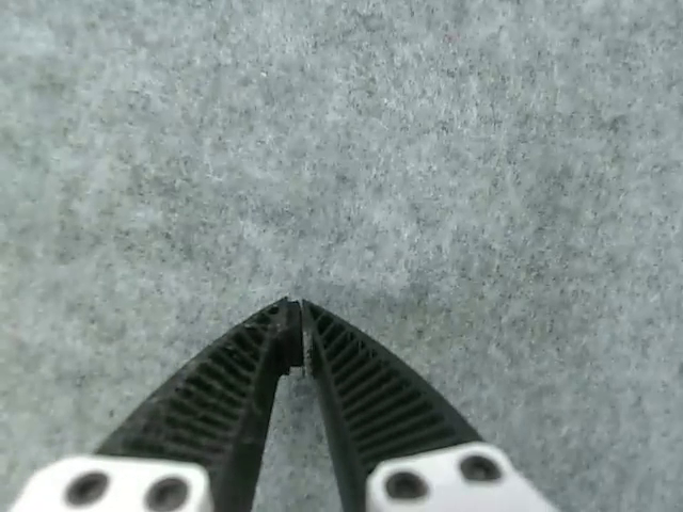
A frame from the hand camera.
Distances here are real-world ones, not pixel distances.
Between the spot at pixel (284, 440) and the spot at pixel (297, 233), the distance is 5.8 centimeters.
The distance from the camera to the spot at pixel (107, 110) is 13.5 centimeters.
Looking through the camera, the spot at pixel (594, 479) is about 14.8 centimeters away.
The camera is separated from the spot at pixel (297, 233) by 14.0 centimeters.
